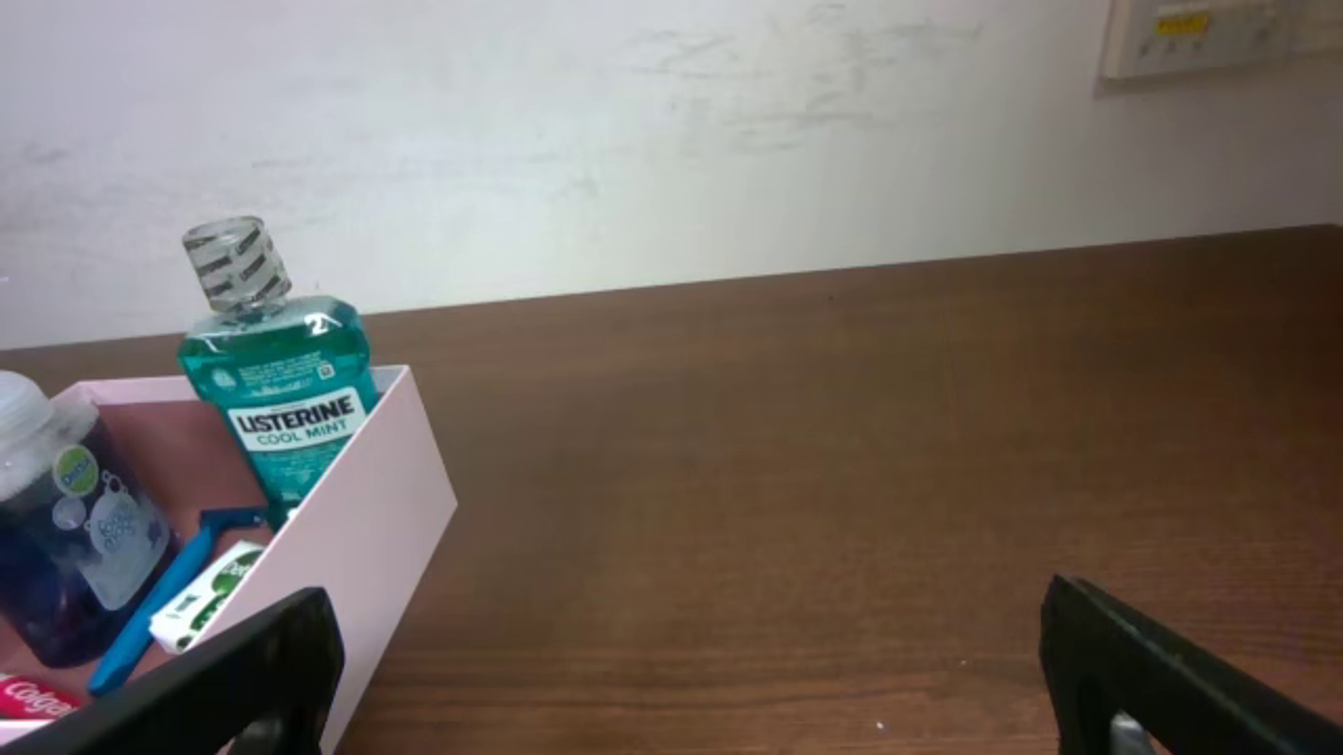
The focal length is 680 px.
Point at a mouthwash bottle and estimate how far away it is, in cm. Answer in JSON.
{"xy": [273, 357], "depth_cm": 29.9}
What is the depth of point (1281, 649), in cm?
26.1
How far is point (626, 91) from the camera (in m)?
0.546
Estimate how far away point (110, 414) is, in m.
0.368
